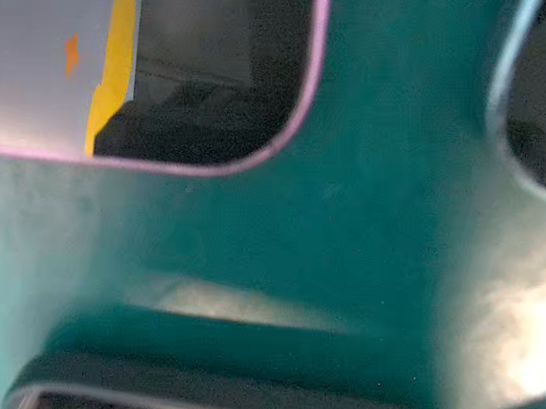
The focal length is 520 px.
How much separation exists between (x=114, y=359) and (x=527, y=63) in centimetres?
6.6

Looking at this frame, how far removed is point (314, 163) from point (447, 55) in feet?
0.057

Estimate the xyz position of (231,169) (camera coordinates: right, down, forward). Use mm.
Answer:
(-6, -4, 64)

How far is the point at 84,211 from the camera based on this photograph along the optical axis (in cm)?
6.9

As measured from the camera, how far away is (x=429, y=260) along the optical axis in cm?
6.9

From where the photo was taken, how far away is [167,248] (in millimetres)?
71

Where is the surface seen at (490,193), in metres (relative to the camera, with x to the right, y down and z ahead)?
(0.024, -0.001, 0.062)

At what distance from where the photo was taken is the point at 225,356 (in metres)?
0.079

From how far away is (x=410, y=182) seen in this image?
0.064 meters

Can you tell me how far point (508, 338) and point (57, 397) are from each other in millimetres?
66

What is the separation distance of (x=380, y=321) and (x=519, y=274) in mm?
18

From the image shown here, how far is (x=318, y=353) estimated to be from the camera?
0.077 meters

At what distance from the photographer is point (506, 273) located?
0.068 meters

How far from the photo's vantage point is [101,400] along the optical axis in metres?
0.075

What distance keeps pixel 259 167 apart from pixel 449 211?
0.023 meters

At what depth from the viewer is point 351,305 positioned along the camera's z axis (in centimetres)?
7.3

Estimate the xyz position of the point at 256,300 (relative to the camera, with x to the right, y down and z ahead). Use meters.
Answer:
(-0.003, 0.013, 0.074)

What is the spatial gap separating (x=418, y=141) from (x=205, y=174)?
25mm
